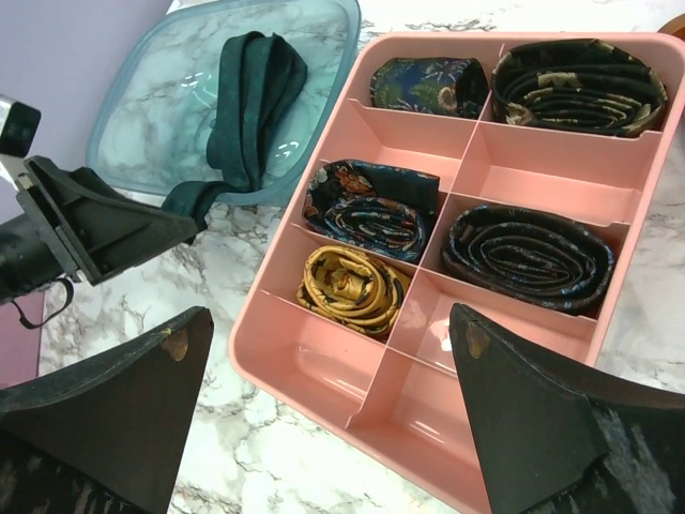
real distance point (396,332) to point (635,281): 17 cm
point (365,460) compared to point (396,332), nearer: Point (396,332)
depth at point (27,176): 30 cm
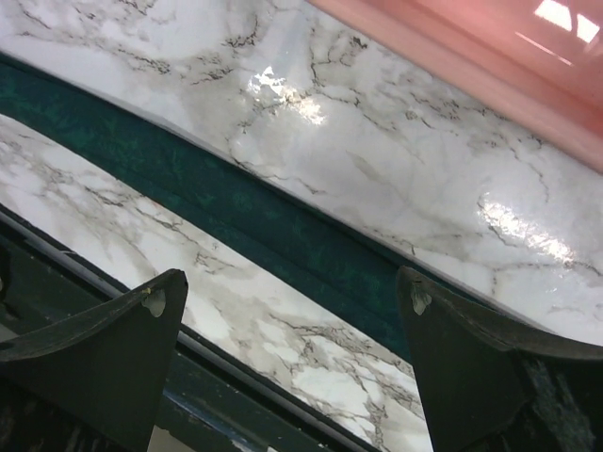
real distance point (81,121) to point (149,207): 6 cm
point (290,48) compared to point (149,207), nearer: Point (290,48)
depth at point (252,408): 31 cm
